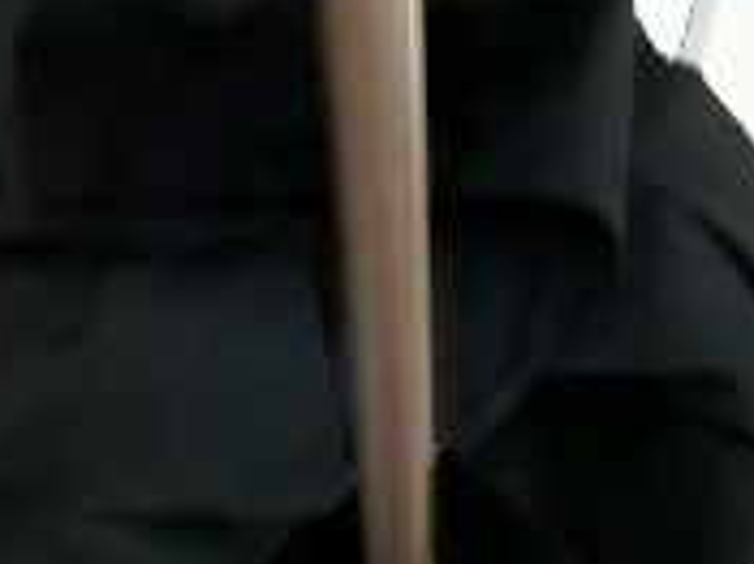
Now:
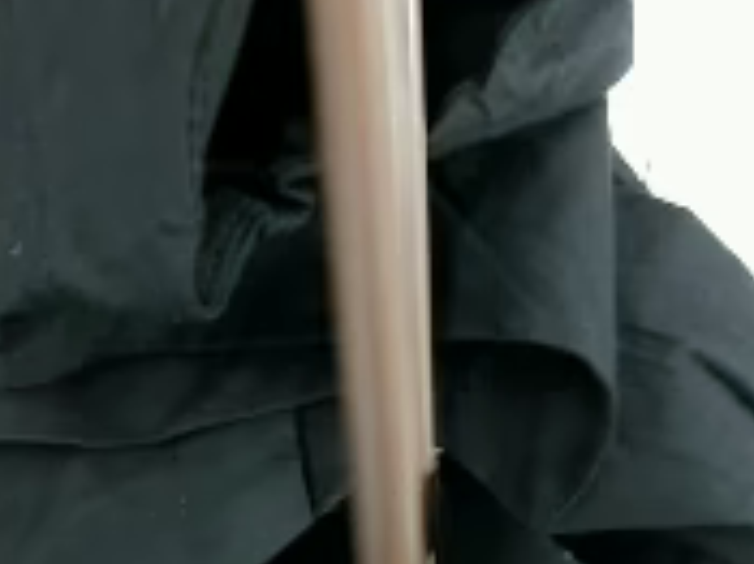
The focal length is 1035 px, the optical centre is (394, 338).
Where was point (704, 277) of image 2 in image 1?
[709, 142]
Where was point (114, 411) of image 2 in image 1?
[152, 240]
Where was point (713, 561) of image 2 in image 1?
[700, 415]
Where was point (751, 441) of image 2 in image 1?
[742, 298]
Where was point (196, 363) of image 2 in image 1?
[229, 201]
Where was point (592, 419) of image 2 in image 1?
[592, 267]
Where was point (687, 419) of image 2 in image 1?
[681, 272]
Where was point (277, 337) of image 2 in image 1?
[305, 182]
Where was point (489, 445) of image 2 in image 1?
[496, 289]
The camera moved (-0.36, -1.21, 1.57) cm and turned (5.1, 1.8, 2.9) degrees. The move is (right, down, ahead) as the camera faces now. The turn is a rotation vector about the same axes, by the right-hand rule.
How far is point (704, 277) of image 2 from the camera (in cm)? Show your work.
Same point in image 1: (709, 142)
Lens distortion: small
Without the rotation = (709, 142) rotated by (-5.1, -1.8, -2.9) degrees = (662, 223)
Disparity in y = 223 - 277 = -54 px
Pixels from centre = 223 - 338 = -115 px
Depth = (focal length × move down - pixels from centre × move ahead) / disparity = (1035 × (-1.21) - (-115) × 1.57) / (-54) = (-1252.35 - (-180.55)) / (-54) = -1071.8 / (-54) = 19.8 cm
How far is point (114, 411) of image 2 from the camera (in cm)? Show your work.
Same point in image 1: (152, 240)
Lens distortion: small
Without the rotation = (152, 240) rotated by (-5.1, -1.8, -2.9) degrees = (116, 345)
Disparity in y = 345 - 411 = -66 px
Pixels from centre = 345 - 338 = 7 px
Depth = (focal length × move down - pixels from centre × move ahead) / disparity = (1035 × (-1.21) - 7 × 1.57) / (-66) = (-1252.35 - 10.99) / (-66) = -1263.34 / (-66) = 19.1 cm
